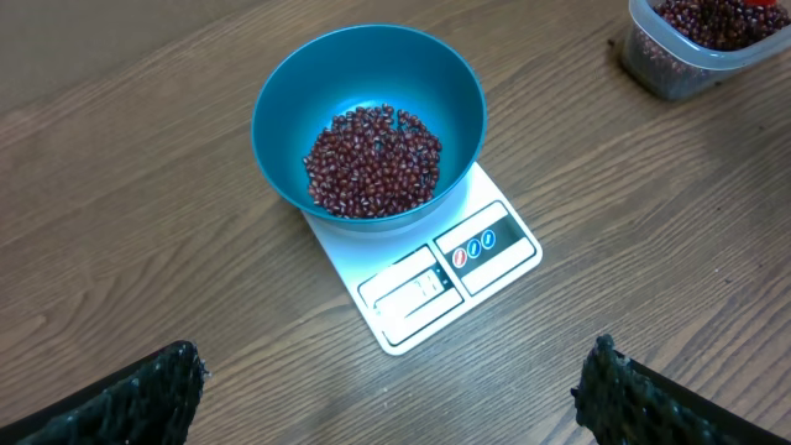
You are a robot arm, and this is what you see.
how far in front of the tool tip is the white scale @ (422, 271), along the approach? 204 millimeters.
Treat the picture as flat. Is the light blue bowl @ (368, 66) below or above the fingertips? Above.
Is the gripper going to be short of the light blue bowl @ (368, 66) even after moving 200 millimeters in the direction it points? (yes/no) Yes.
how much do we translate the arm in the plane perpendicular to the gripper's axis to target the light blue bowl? Left: 24 millimeters, up: 42 millimeters.
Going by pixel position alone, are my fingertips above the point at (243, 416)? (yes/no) Yes.
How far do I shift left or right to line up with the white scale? Right: 20 millimeters.
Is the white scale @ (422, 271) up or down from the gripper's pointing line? Down.
